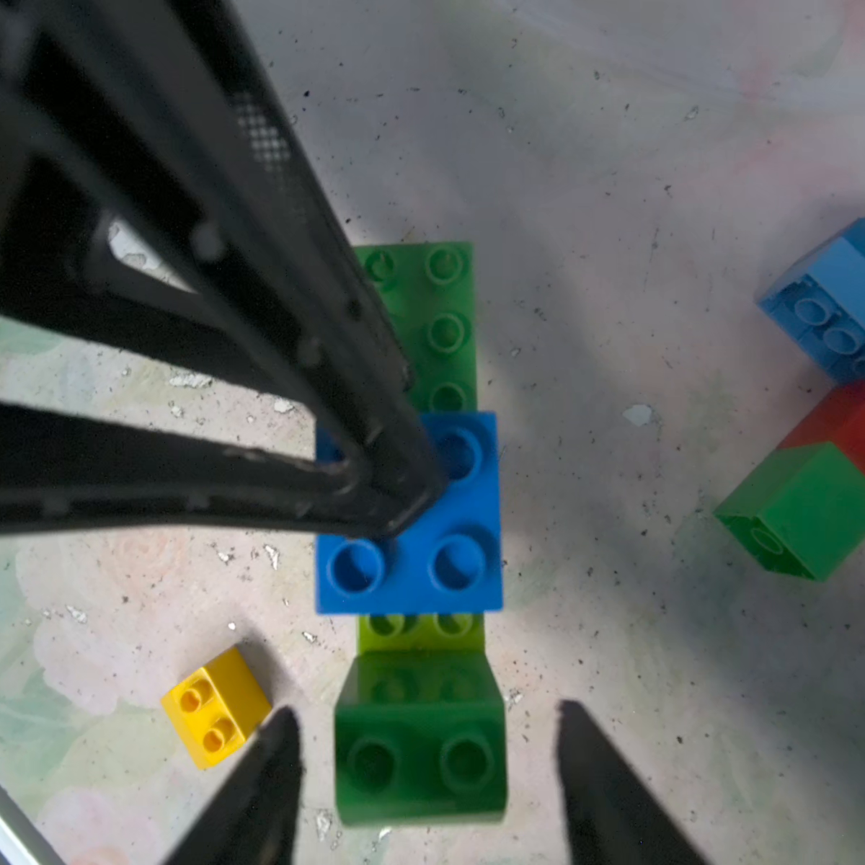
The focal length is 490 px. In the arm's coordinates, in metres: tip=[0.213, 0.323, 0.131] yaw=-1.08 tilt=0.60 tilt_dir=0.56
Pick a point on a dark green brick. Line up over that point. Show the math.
Dark green brick: pixel (417, 755)
Spot straight below the gripper: (420, 726)
Error right in the image ≈ 0.000 m
Error up in the image ≈ 0.001 m
Image right, in the arm's axes = (cos(yaw), sin(yaw)) = (cos(-1.08), sin(-1.08)) = (0.471, -0.882)
Image up, in the arm's axes = (-sin(yaw), cos(yaw)) = (0.882, 0.471)
Move = error right * image right + error up * image up = 0.000 * (0.471, -0.882) + 0.001 * (0.882, 0.471) = (0.001, 0.000) m
Target = tip + move = (0.213, 0.323) + (0.001, 0.000) = (0.214, 0.323) m
Distance to move = sqrt(0.001^2 + 0.000^2) = 0.001 m
Lined up before the move (within 0.02 m)? 0.001 < 0.02, so yes
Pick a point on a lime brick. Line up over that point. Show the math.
Lime brick: pixel (417, 629)
Spot straight below the gripper: (420, 726)
Error right in the image ≈ -0.001 m
Error up in the image ≈ 0.015 m
Image right, in the arm's axes = (cos(yaw), sin(yaw)) = (cos(-1.08), sin(-1.08)) = (0.471, -0.882)
Image up, in the arm's axes = (-sin(yaw), cos(yaw)) = (0.882, 0.471)
Move = error right * image right + error up * image up = -0.001 * (0.471, -0.882) + 0.015 * (0.882, 0.471) = (0.013, 0.008) m
Target = tip + move = (0.213, 0.323) + (0.013, 0.008) = (0.226, 0.331) m
Distance to move = sqrt(0.013^2 + 0.008^2) = 0.015 m
Lined up before the move (within 0.02 m)? 0.015 < 0.02, so yes
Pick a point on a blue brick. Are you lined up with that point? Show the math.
Blue brick: pixel (437, 524)
Spot straight below the gripper: (420, 726)
Error right in the image ≈ 0.005 m
Error up in the image ≈ 0.036 m
Image right, in the arm's axes = (cos(yaw), sin(yaw)) = (cos(-1.08), sin(-1.08)) = (0.471, -0.882)
Image up, in the arm's axes = (-sin(yaw), cos(yaw)) = (0.882, 0.471)
Move = error right * image right + error up * image up = 0.005 * (0.471, -0.882) + 0.036 * (0.882, 0.471) = (0.034, 0.013) m
Target = tip + move = (0.213, 0.323) + (0.034, 0.013) = (0.247, 0.336) m
Distance to move = sqrt(0.034^2 + 0.013^2) = 0.036 m
Lined up (within 0.02 m)? 0.036 >= 0.02, so no
